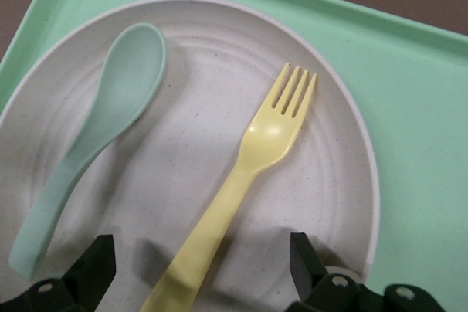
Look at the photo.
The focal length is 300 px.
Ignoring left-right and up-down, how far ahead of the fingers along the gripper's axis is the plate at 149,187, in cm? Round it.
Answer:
1
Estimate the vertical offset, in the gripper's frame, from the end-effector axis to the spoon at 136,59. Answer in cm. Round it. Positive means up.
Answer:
10
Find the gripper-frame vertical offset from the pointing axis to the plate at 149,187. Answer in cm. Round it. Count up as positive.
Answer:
3
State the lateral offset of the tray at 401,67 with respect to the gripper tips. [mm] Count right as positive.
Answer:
108
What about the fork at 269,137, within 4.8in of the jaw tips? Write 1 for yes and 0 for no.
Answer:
1
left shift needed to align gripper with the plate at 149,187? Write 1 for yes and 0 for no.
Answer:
1
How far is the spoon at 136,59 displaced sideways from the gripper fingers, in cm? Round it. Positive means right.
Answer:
-4
